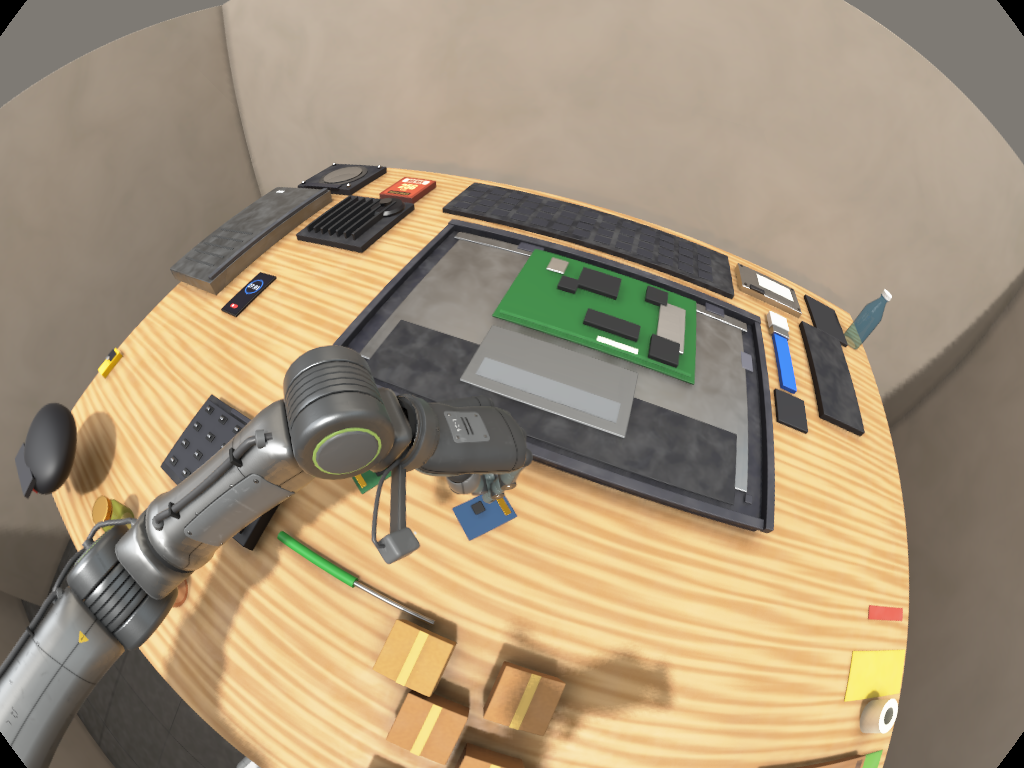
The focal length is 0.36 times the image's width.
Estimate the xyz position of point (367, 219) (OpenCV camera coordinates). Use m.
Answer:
(-0.405, -0.461, 0.922)

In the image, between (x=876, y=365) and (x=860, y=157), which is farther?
(x=876, y=365)

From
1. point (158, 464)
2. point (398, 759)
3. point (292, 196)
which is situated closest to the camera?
point (398, 759)

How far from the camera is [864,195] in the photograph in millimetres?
694

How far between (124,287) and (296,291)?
1.34 meters

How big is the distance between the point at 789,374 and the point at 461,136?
1.27 m

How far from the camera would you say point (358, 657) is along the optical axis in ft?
1.21

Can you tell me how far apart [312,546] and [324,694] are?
22.0 cm

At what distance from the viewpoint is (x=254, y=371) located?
2.062 feet

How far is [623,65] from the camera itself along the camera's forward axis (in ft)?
2.53

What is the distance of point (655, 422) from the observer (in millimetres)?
583

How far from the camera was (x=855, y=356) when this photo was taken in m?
0.81

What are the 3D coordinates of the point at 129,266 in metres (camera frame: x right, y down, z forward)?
(-1.779, -0.547, 1.012)

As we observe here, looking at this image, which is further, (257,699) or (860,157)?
(860,157)

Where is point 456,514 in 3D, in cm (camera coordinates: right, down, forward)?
(-7.9, 18.6, 50.5)

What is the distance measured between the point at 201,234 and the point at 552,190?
1.79 m

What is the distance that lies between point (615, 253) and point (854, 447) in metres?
0.79

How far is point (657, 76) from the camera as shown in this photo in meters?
0.76

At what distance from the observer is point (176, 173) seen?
1061 mm

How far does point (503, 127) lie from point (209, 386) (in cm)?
115.8

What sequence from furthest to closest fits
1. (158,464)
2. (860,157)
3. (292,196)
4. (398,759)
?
(292,196)
(860,157)
(158,464)
(398,759)

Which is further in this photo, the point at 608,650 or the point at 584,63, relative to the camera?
the point at 584,63

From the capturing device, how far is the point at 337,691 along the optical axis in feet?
1.10
